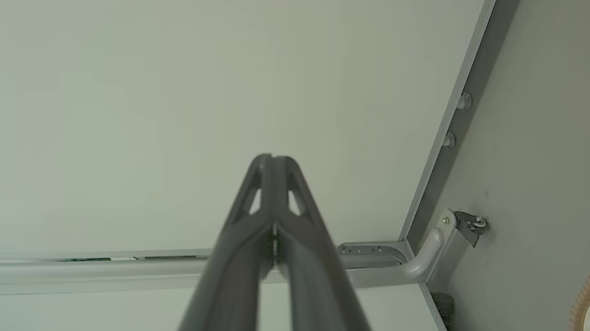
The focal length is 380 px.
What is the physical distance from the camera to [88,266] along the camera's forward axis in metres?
0.760

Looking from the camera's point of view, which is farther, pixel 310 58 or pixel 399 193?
pixel 399 193

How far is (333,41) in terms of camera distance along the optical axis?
2.008 feet

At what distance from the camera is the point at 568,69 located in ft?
1.762

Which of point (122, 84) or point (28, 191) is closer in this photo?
point (122, 84)

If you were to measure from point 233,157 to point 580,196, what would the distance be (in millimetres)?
548

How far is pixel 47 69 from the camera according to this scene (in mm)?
561

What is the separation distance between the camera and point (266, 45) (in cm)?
60.3

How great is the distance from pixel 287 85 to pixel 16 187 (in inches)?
22.30

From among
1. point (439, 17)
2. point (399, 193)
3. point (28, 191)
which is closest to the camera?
point (439, 17)

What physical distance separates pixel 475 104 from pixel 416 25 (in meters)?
0.236

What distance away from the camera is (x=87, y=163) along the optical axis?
687 mm

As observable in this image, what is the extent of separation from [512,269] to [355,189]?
1.018 ft

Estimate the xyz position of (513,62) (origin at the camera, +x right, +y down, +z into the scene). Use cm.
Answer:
(36.6, -17.4, 64.4)

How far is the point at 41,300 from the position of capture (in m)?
0.706

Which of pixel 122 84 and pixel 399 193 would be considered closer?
pixel 122 84

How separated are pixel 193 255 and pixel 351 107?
504mm

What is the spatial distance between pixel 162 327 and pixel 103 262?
20.5 cm

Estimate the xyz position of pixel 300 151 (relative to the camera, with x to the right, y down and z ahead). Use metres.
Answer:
(0.011, -0.028, 0.749)

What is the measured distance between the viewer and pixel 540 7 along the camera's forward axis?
1.888ft

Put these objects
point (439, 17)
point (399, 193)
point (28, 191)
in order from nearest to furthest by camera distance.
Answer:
point (439, 17) → point (28, 191) → point (399, 193)

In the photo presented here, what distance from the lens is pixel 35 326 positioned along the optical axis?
67.1cm

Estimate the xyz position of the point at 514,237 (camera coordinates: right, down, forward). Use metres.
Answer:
(0.367, 0.120, 0.670)
